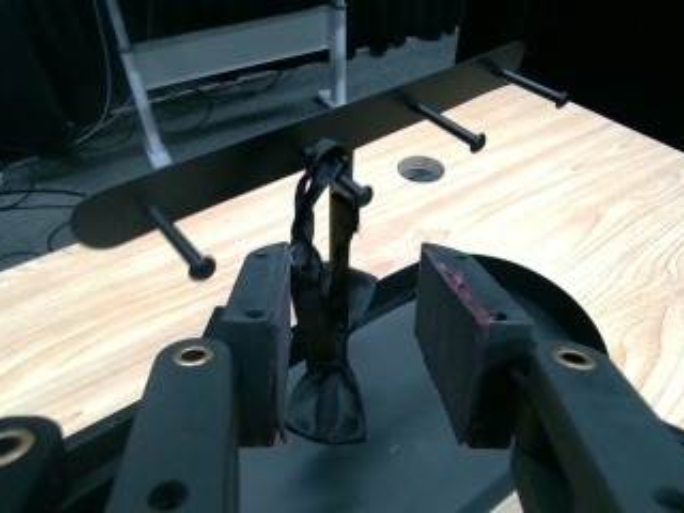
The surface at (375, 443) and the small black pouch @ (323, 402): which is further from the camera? surface at (375, 443)
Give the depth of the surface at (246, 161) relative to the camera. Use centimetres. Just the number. 17.5
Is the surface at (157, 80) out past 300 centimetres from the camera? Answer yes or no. No
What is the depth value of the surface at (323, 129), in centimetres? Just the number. 19.2
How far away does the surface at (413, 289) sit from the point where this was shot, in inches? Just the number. 14.6
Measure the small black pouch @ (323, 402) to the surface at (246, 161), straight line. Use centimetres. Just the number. 13.6
